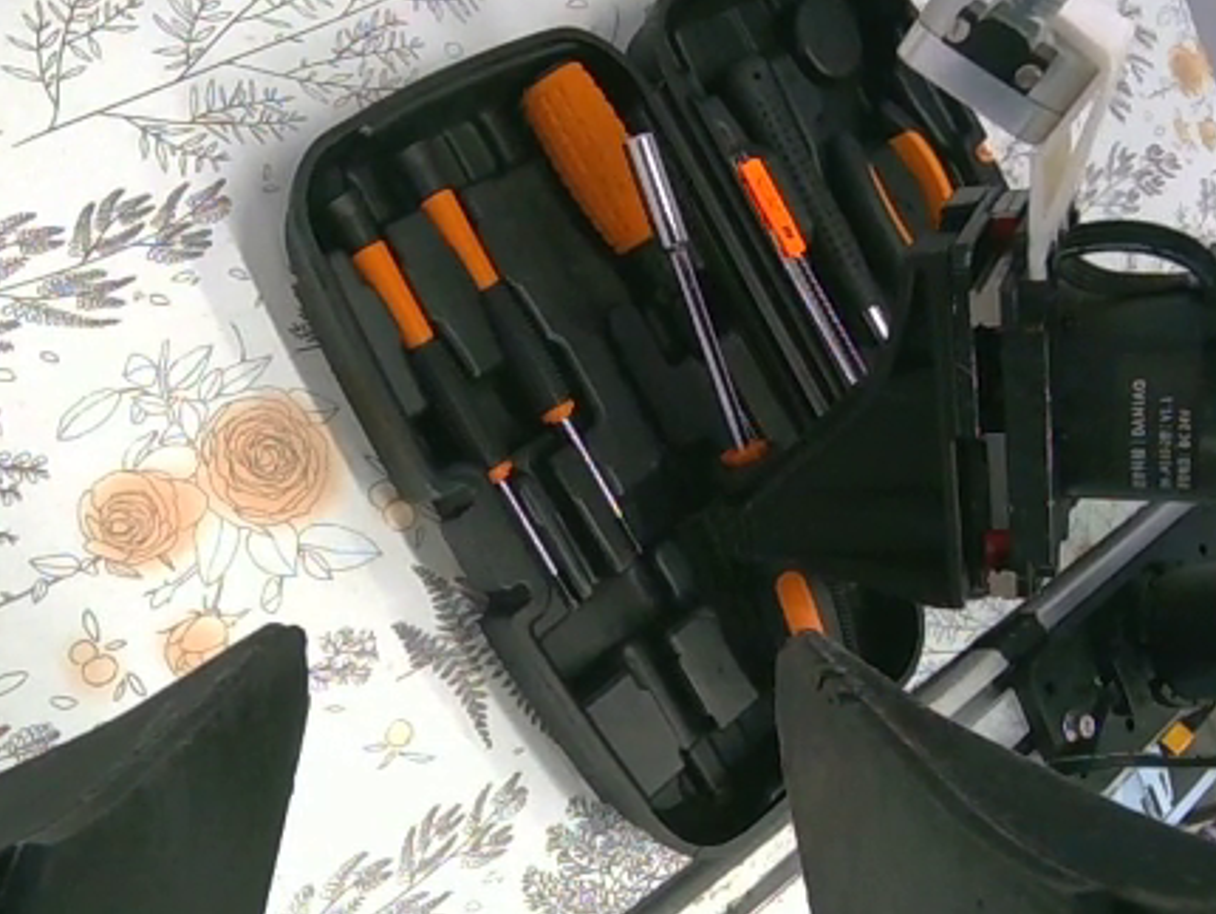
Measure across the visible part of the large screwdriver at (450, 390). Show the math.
Actual size ≈ 13.2 cm
Opposite edges: (337, 196), (568, 592)
Size in pixels = √((568 − 337)² + (592 − 196)²) = 458 px
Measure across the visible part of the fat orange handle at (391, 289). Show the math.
Actual size ≈ 3.2 cm
Opposite edges: (365, 248), (426, 343)
Size in pixels = √((426 − 365)² + (343 − 248)²) = 113 px
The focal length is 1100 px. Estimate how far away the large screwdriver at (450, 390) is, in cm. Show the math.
Distance from the camera = focal length × actual size / size in pixels = 1100 × 13.2 / 458 = 31.7 cm
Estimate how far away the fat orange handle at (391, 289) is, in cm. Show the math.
Distance from the camera = focal length × actual size / size in pixels = 1100 × 3.2 / 113 = 31.2 cm
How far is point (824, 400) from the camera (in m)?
0.389
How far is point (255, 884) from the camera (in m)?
0.124
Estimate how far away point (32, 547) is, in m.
0.286
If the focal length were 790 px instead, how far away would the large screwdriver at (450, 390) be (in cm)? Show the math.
Distance from the camera = focal length × actual size / size in pixels = 790 × 13.2 / 458 = 22.8 cm
